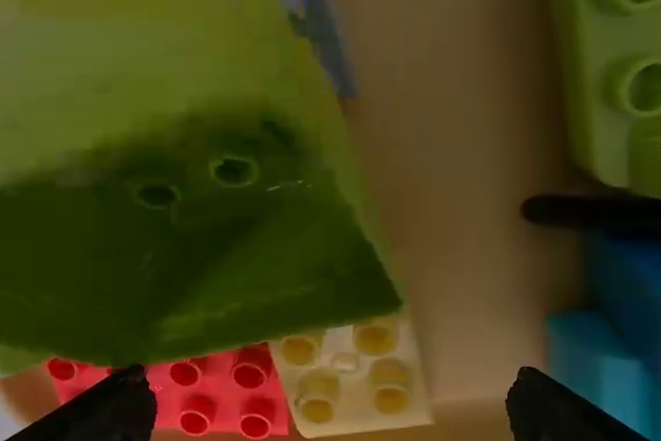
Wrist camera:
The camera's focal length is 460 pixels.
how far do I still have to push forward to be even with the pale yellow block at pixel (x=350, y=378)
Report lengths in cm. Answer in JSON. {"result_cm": 0.8}
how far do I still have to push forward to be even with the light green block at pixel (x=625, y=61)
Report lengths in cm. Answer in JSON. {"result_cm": 0.5}
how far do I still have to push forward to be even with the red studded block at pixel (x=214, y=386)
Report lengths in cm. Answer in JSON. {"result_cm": 1.6}
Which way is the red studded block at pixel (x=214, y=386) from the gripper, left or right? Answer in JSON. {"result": "left"}
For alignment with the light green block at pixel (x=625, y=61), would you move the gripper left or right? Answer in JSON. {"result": "right"}
